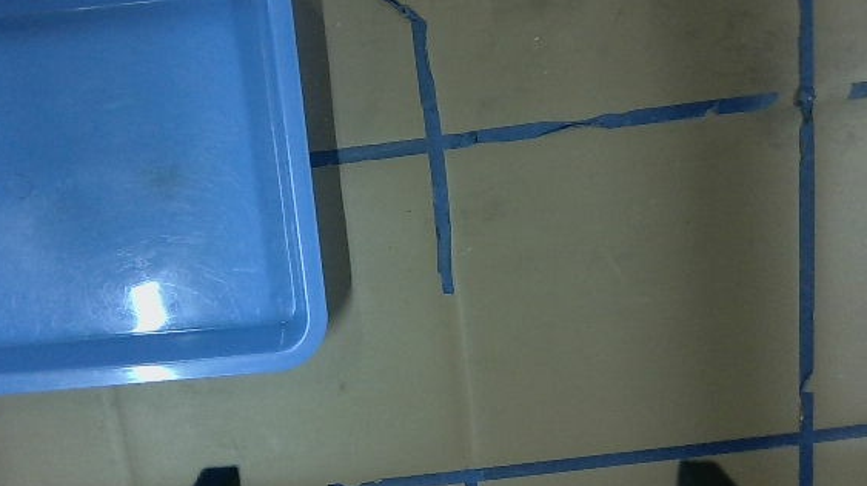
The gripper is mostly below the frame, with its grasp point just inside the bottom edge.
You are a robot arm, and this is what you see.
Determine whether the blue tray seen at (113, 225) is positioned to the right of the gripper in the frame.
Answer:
nope
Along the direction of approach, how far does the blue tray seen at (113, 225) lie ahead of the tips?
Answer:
The blue tray seen at (113, 225) is 32.0 centimetres ahead.
